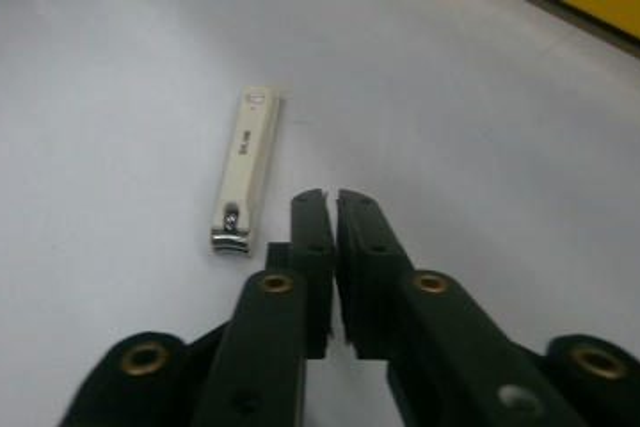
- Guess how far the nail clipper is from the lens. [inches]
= 5.1
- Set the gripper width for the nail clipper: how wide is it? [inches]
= 0.5
